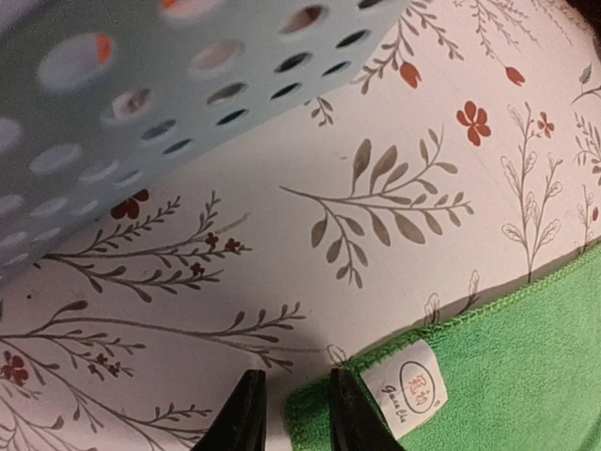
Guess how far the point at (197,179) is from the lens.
9.5 centimeters from the camera.

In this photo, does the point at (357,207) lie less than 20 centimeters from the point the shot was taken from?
Yes.

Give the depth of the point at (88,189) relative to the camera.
6.0 centimeters from the camera.

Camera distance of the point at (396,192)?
The depth is 10.2 centimeters.

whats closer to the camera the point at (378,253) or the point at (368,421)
The closer one is the point at (368,421).

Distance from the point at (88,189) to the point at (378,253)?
I'd say 8.5 centimeters.

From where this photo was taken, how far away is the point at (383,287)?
Roughly 10.1 centimeters.

